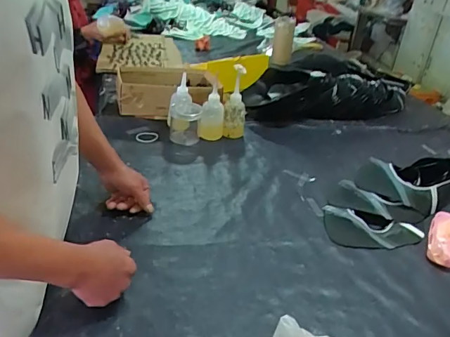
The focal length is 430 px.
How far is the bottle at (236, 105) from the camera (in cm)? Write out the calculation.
Endpoints: (236, 64), (233, 138)
True size: about 20.0 cm
Size in pixels = sqrt((236 - 233)^2 + (138 - 64)^2) = 74 px
Depth = focal length * true size / size in pixels = 430 * 20.0 / 74 = 116.2 cm
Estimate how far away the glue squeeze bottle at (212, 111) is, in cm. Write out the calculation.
Endpoints: (213, 75), (208, 140)
True size: about 17.6 cm
Size in pixels = sqrt((213 - 208)^2 + (140 - 75)^2) = 65 px
Depth = focal length * true size / size in pixels = 430 * 17.6 / 65 = 116.4 cm
